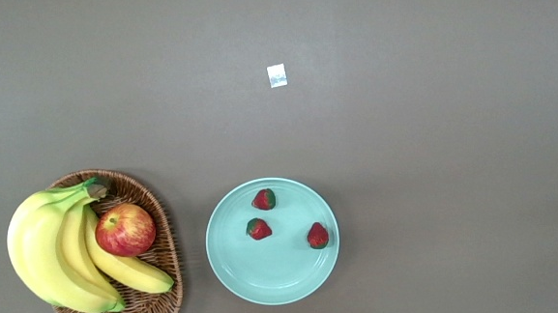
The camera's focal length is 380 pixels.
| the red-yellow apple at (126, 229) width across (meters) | 0.076 |
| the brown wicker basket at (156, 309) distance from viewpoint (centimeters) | 58.4 |
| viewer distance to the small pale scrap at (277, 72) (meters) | 0.536 |
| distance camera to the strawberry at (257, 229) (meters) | 0.549 |
